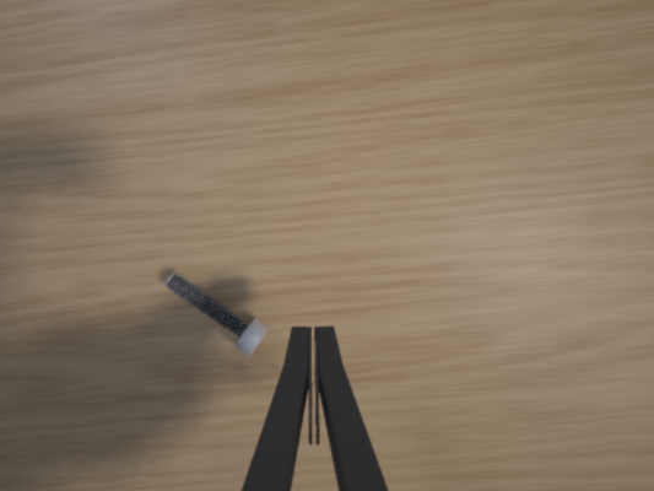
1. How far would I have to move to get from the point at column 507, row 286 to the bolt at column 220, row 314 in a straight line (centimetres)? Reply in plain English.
distance from the point at column 507, row 286 to the bolt at column 220, row 314 is roughly 15.7 cm
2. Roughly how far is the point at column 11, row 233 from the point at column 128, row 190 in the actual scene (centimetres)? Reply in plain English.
As the crow flies, the point at column 11, row 233 to the point at column 128, row 190 is 7.5 cm.
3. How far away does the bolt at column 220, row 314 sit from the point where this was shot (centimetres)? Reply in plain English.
The camera sees the bolt at column 220, row 314 at a depth of 17.6 cm.
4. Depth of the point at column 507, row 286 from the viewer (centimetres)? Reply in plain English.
The point at column 507, row 286 lies at roughly 18.8 cm from the camera.
